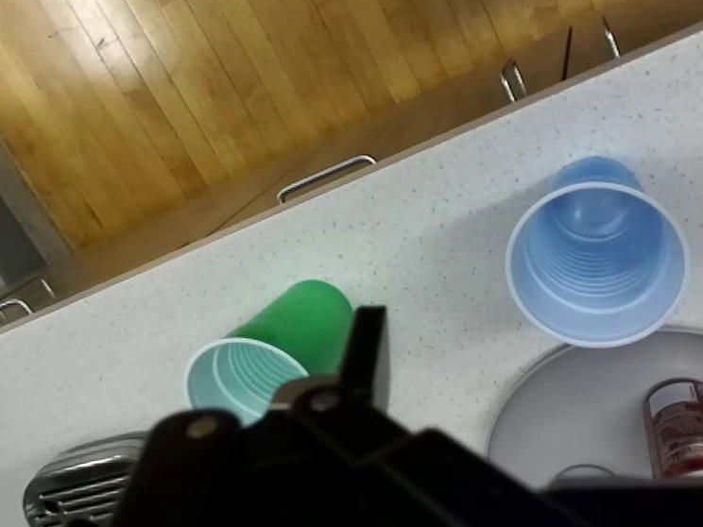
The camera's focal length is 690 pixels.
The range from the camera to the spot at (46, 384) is 66.5 cm.
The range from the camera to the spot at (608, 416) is 50.2 cm.
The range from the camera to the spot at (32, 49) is 154.0 cm.
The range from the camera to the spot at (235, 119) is 146.8 cm.
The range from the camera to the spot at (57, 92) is 156.6 cm.
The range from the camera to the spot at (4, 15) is 152.3 cm.
